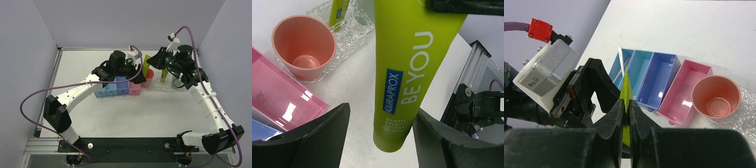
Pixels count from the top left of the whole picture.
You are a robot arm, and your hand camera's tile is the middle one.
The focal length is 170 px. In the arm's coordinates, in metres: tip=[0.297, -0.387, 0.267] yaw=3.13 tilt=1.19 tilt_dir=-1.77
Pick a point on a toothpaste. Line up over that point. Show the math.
Toothpaste: pixel (407, 70)
Going straight down, the gripper lands at: (380, 108)
Gap right in the image: about -0.017 m (measured parallel to the ground, though from here the point appears right of the landing spot)
Gap up in the image: about 0.007 m
Image right, in the arm's axes = (cos(yaw), sin(yaw)) = (cos(3.13), sin(3.13)) = (-1.000, 0.012)
Image up, in the arm's axes = (-sin(yaw), cos(yaw)) = (-0.012, -1.000)
Move = gap right * image right + gap up * image up = -0.017 * (-1.000, 0.012) + 0.007 * (-0.012, -1.000) = (0.017, -0.007) m
Goal = tip + move = (0.297, -0.387) + (0.017, -0.007) = (0.314, -0.394) m
Length of the move = sqrt(0.017^2 + (-0.007)^2) = 0.018 m
Lined up before moving (within 0.02 m)? 0.018 < 0.02, so yes
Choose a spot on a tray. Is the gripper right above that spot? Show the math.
Tray: pixel (353, 32)
Going straight down, the gripper lands at: (380, 108)
Gap right in the image: about 0.019 m (measured parallel to the ground, though from here the point appears left of the landing spot)
Gap up in the image: about 0.225 m
Image right, in the arm's axes = (cos(yaw), sin(yaw)) = (cos(3.13), sin(3.13)) = (-1.000, 0.012)
Image up, in the arm's axes = (-sin(yaw), cos(yaw)) = (-0.012, -1.000)
Move = gap right * image right + gap up * image up = 0.019 * (-1.000, 0.012) + 0.225 * (-0.012, -1.000) = (-0.022, -0.225) m
Goal = tip + move = (0.297, -0.387) + (-0.022, -0.225) = (0.275, -0.612) m
Length of the move = sqrt((-0.022)^2 + (-0.225)^2) = 0.226 m
Lined up (within 0.02 m)? 0.226 >= 0.02, so no
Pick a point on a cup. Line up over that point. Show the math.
Cup: pixel (304, 45)
Going straight down, the gripper lands at: (380, 108)
Gap right in the image: about -0.083 m
Gap up in the image: about 0.142 m
Image right, in the arm's axes = (cos(yaw), sin(yaw)) = (cos(3.13), sin(3.13)) = (-1.000, 0.012)
Image up, in the arm's axes = (-sin(yaw), cos(yaw)) = (-0.012, -1.000)
Move = gap right * image right + gap up * image up = -0.083 * (-1.000, 0.012) + 0.142 * (-0.012, -1.000) = (0.081, -0.143) m
Goal = tip + move = (0.297, -0.387) + (0.081, -0.143) = (0.378, -0.530) m
Length of the move = sqrt(0.081^2 + (-0.143)^2) = 0.164 m
Lined up before moving (within 0.02 m)? 0.164 >= 0.02, so no
